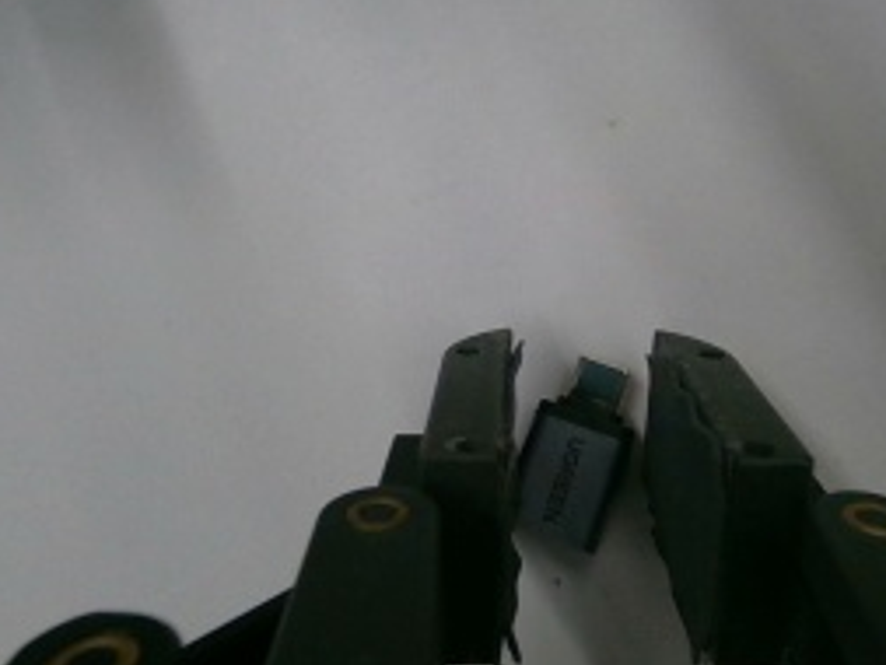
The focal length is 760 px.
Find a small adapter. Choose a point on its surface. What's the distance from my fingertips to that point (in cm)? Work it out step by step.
Where the fingertips would meet: at (566, 380), depth: about 11.2 cm
Small adapter: at (576, 449), depth: about 10.8 cm
Ahead = object depth - fingertip depth = 10.8 - 11.2 = -0.4 cm
Right of the fingertips: about 0.1 cm
Down from the fingertips: about 1.0 cm
Straight-line distance = sqrt(ahead^2 + right^2 + down^2) = sqrt((-0.4)^2 + 0.1^2 + 1.0^2) = 1.1 cm
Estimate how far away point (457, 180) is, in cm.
12.9
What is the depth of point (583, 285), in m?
0.122
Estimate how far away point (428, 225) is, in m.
0.128
